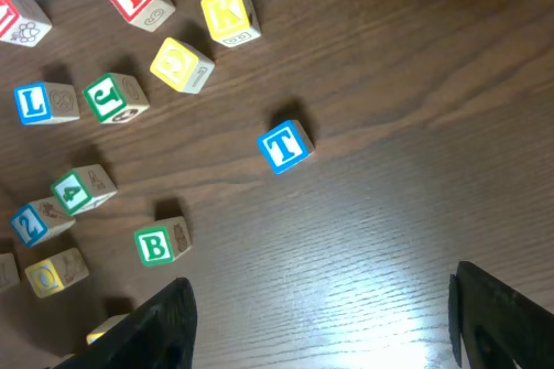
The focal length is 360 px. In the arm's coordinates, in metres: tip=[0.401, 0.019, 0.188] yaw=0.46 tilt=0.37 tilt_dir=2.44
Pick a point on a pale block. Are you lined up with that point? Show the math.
Pale block: at (58, 271)
Going straight down, the gripper lands at: (352, 190)
Gap right in the image ≈ -0.252 m
Gap up in the image ≈ -0.074 m
Image right, in the arm's axes = (cos(yaw), sin(yaw)) = (cos(0.46), sin(0.46)) = (0.896, 0.444)
Image up, in the arm's axes = (-sin(yaw), cos(yaw)) = (-0.444, 0.896)
Move = gap right * image right + gap up * image up = -0.252 * (0.896, 0.444) + (-0.074) * (-0.444, 0.896) = (-0.193, -0.178) m
New position = tip + move = (0.401, 0.019) + (-0.193, -0.178) = (0.208, -0.159) m
Length of the move = sqrt((-0.193)^2 + (-0.178)^2) = 0.263 m
Lined up (within 0.02 m)? 0.263 >= 0.02, so no
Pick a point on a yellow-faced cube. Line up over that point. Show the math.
Yellow-faced cube: at (181, 66)
Going straight down, the gripper lands at: (352, 190)
Gap right in the image ≈ -0.125 m
Gap up in the image ≈ 0.094 m
Image right, in the arm's axes = (cos(yaw), sin(yaw)) = (cos(0.46), sin(0.46)) = (0.896, 0.444)
Image up, in the arm's axes = (-sin(yaw), cos(yaw)) = (-0.444, 0.896)
Move = gap right * image right + gap up * image up = -0.125 * (0.896, 0.444) + 0.094 * (-0.444, 0.896) = (-0.154, 0.029) m
New position = tip + move = (0.401, 0.019) + (-0.154, 0.029) = (0.247, 0.048) m
Length of the move = sqrt((-0.154)^2 + 0.029^2) = 0.157 m
Lined up already (within 0.02 m)? 0.157 >= 0.02, so no
